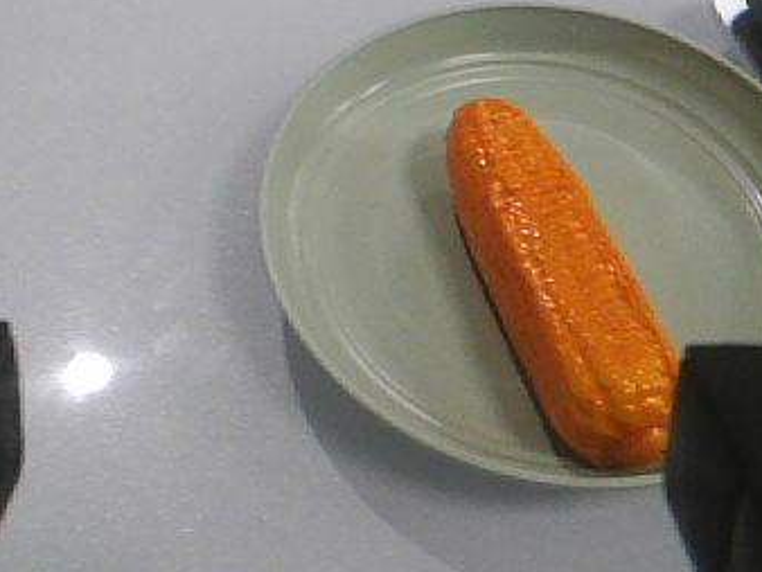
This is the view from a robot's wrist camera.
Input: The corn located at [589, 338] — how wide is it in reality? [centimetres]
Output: About 4.2 centimetres
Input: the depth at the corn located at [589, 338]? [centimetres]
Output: About 32.1 centimetres
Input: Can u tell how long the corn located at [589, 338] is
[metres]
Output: About 0.134 metres
